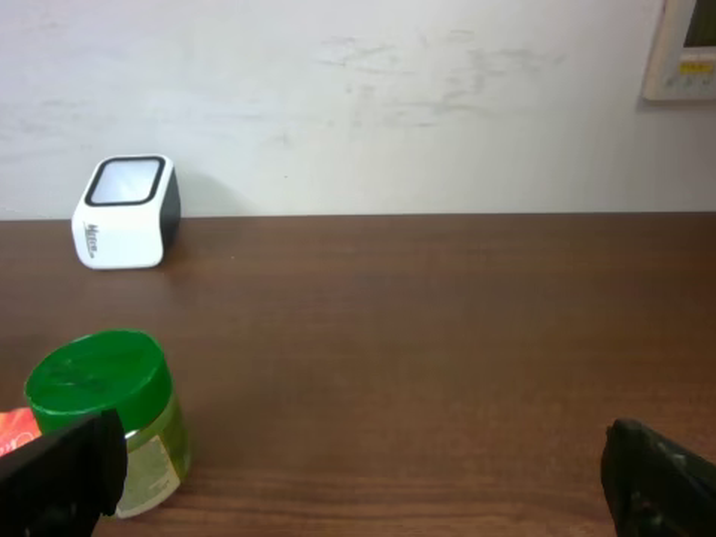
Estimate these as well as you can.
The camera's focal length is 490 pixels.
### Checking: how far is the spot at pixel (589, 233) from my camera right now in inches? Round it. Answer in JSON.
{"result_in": 23}

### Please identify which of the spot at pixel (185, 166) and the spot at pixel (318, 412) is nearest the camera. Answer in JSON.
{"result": "spot at pixel (318, 412)"}

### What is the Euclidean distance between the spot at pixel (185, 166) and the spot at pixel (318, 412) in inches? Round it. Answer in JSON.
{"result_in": 16}

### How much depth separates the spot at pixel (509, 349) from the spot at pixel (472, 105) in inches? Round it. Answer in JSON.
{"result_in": 7}

